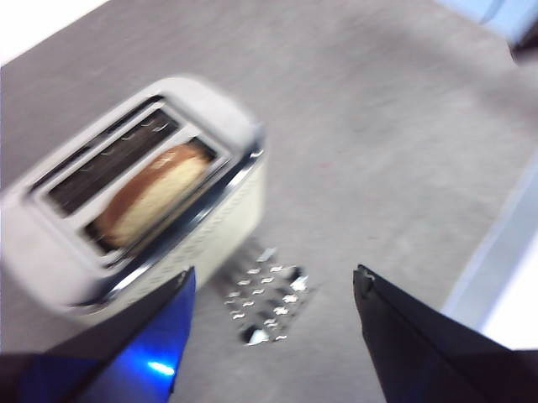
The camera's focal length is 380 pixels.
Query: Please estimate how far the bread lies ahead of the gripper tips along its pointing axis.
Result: 8.0 in ahead.
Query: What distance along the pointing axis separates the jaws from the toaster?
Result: 6.3 in ahead.
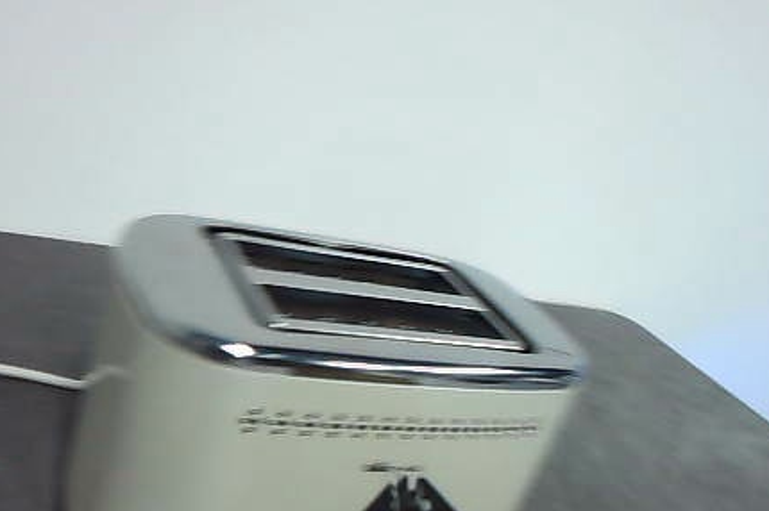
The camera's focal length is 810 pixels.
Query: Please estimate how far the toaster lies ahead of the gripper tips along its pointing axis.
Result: 8.0 in ahead.
